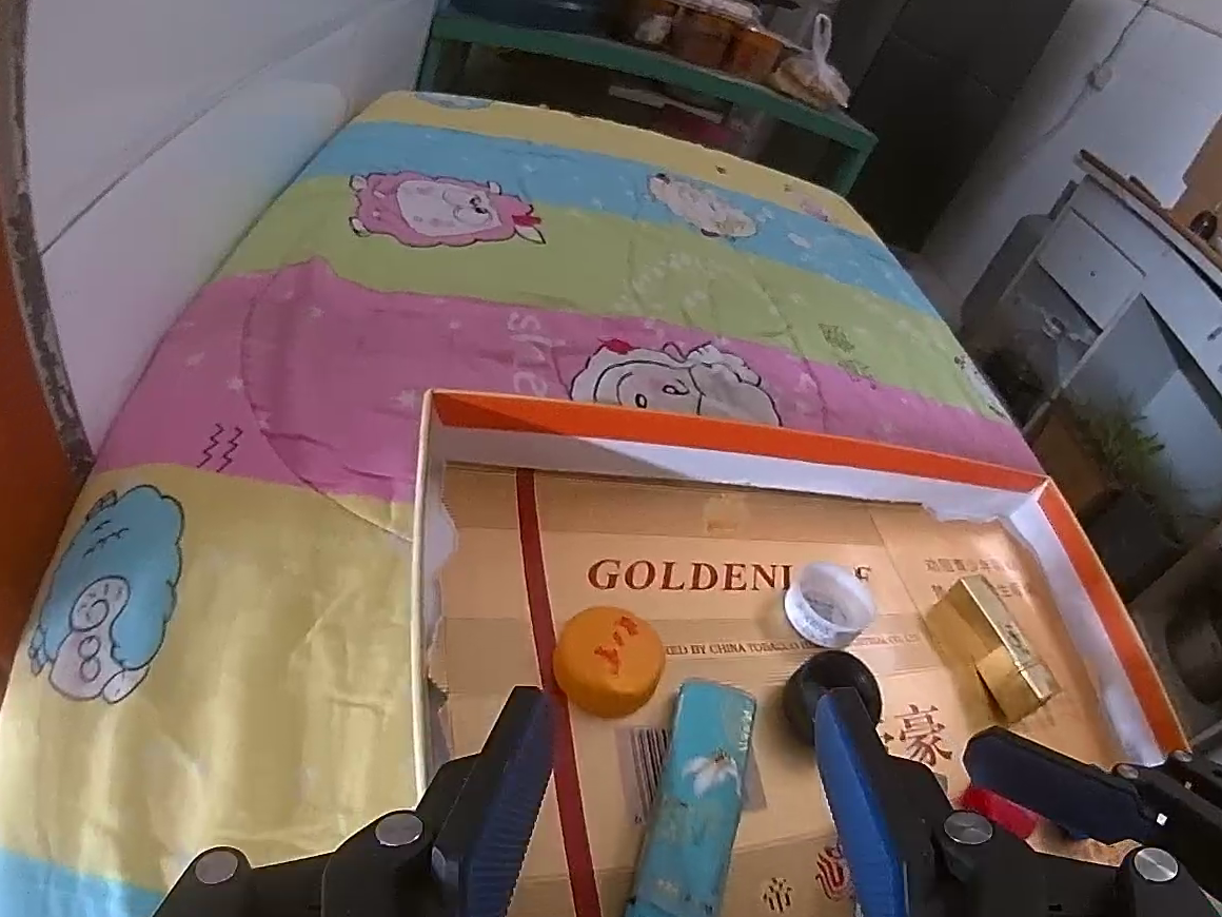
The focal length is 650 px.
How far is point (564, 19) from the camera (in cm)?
79.0
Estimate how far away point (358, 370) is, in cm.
22.1
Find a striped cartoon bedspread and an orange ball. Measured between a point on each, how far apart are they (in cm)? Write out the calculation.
Striped cartoon bedspread: pixel (213, 660), depth ≈ 13.8 cm
Orange ball: pixel (610, 656), depth ≈ 16.8 cm
Gap in the image plane ≈ 10.7 cm
Depth gap = 16.8 - 13.8 = 3.0 cm
Total distance = sqrt(gap in the image plane^2 + depth gap^2) = sqrt(10.7^2 + 3.0^2) = 11.1 cm
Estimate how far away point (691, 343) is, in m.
0.313
